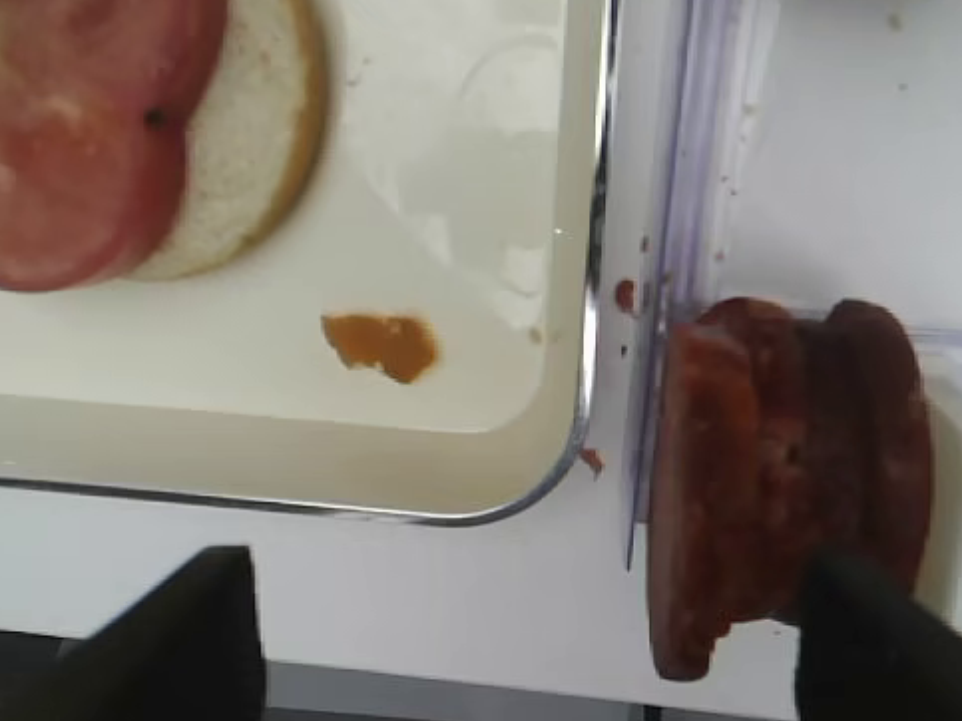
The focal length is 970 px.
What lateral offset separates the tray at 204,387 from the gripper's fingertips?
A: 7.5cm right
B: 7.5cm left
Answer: B: 7.5cm left
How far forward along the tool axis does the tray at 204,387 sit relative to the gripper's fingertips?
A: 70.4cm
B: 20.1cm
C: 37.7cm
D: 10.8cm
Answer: D: 10.8cm
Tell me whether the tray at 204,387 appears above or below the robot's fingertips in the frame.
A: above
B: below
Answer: A: above
